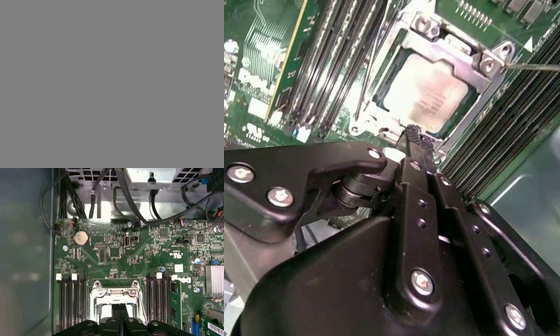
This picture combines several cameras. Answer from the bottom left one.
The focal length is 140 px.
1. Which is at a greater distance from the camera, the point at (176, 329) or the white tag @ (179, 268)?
white tag @ (179, 268)
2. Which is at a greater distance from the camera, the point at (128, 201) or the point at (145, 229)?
point at (145, 229)
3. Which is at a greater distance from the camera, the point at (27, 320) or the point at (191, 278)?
point at (191, 278)
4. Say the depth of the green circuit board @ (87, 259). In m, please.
0.203
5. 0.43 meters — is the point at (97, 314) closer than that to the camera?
Yep.
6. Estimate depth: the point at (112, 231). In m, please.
0.208
